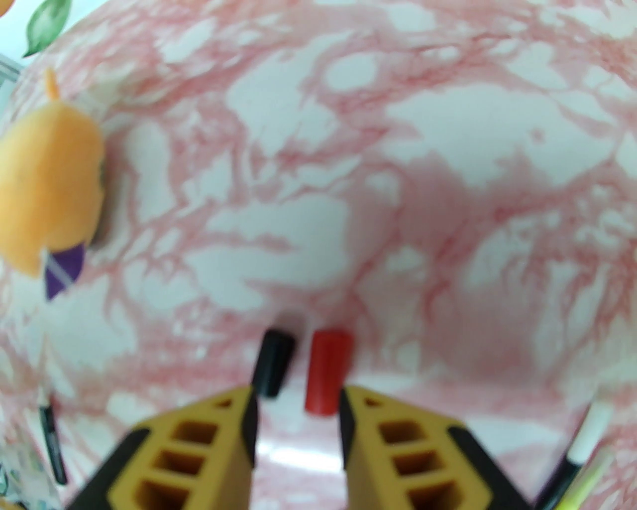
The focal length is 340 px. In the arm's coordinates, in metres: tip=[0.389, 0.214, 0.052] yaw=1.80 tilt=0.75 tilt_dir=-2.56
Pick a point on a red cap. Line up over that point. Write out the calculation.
Red cap: pixel (332, 347)
Where the gripper would land: (335, 379)
Gap right in the image ≈ -0.001 m
Gap up in the image ≈ 0.014 m
Image right, in the arm's axes = (cos(yaw), sin(yaw)) = (cos(1.80), sin(1.80)) = (-0.227, 0.974)
Image up, in the arm's axes = (-sin(yaw), cos(yaw)) = (-0.974, -0.227)
Move = gap right × image right + gap up × image up = -0.001 × (-0.227, 0.974) + 0.014 × (-0.974, -0.227) = (-0.013, -0.004) m
New position = tip + move = (0.389, 0.214) + (-0.013, -0.004) = (0.376, 0.210) m
Length of the move = √((-0.013)² + (-0.004)²) = 0.014 m
Lined up already (within 0.02 m)? 0.014 < 0.02, so yes
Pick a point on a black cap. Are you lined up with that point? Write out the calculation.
Black cap: pixel (277, 346)
Where the gripper would land: (335, 379)
Gap right in the image ≈ -0.025 m
Gap up in the image ≈ 0.014 m
Image right, in the arm's axes = (cos(yaw), sin(yaw)) = (cos(1.80), sin(1.80)) = (-0.227, 0.974)
Image up, in the arm's axes = (-sin(yaw), cos(yaw)) = (-0.974, -0.227)
Move = gap right × image right + gap up × image up = -0.025 × (-0.227, 0.974) + 0.014 × (-0.974, -0.227) = (-0.008, -0.028) m
New position = tip + move = (0.389, 0.214) + (-0.008, -0.028) = (0.381, 0.186) m
Length of the move = √((-0.008)² + (-0.028)²) = 0.029 m
Lined up (within 0.02 m)? 0.029 ≥ 0.02, so no
